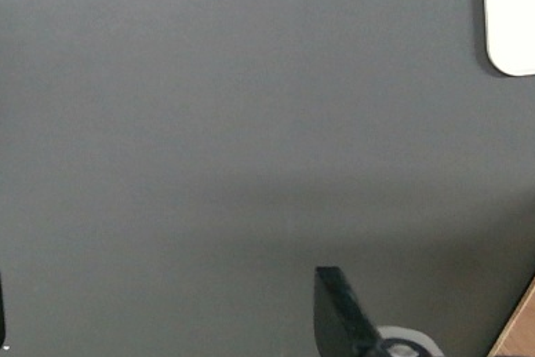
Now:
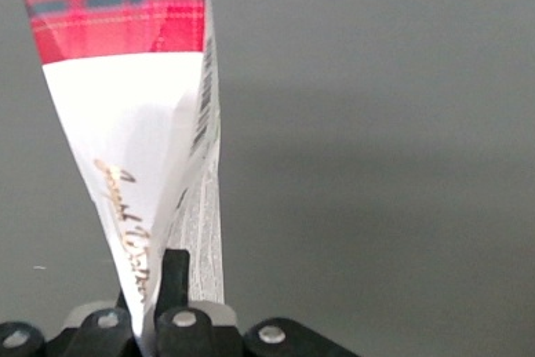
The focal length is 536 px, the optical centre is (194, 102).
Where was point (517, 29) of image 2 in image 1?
[338, 40]
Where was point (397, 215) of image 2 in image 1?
[241, 218]
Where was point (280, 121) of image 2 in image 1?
[125, 131]
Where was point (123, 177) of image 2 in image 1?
moved
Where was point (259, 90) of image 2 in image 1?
[104, 101]
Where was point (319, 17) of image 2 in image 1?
[155, 32]
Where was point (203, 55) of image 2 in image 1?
moved
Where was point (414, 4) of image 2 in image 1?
[242, 19]
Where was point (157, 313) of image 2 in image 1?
on the gripper
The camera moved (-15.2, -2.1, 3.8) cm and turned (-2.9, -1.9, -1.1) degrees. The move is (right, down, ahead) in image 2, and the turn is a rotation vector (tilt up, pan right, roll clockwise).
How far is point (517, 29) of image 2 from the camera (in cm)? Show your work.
Match in image 1: (338, 40)
Lens distortion: small
With the camera's turn undone = (338, 40) rotated by (2.9, 1.9, 1.1) degrees = (360, 15)
Parallax in x = 360 - 517 = -157 px
Pixels from centre = 360 - 194 = 166 px
Depth = (focal length * move right - pixels from centre * move ahead) / parallax = (536 * (-15.2) - 166 * 3.8) / (-157) = (-8147.2 - 630.8) / (-157) = -8778 / (-157) = 55.9 cm
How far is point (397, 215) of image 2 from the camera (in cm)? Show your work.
Match in image 1: (241, 218)
Lens distortion: small
With the camera's turn undone = (241, 218) rotated by (2.9, 1.9, 1.1) degrees = (256, 191)
Parallax in x = 256 - 397 = -141 px
Pixels from centre = 256 - 194 = 62 px
Depth = (focal length * move right - pixels from centre * move ahead) / parallax = (536 * (-15.2) - 62 * 3.8) / (-141) = (-8147.2 - 235.6) / (-141) = -8382.8 / (-141) = 59.5 cm
